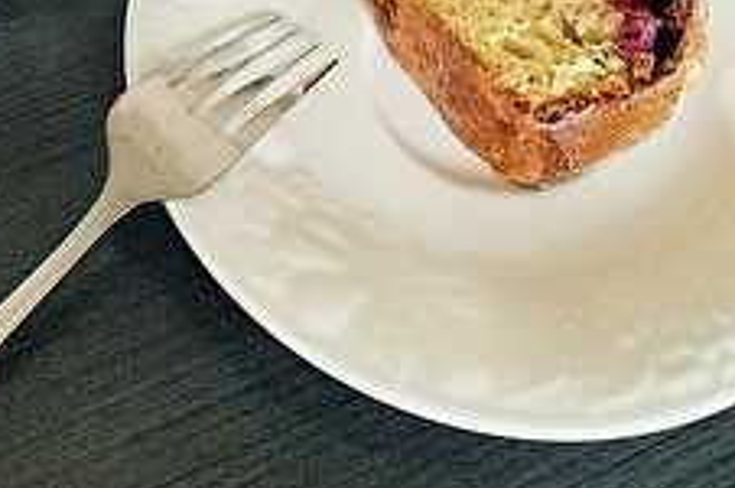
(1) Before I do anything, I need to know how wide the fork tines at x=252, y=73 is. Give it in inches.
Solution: 0.9
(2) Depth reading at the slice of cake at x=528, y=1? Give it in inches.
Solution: 23.1
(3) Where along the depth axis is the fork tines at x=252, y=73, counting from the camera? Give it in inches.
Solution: 22.4
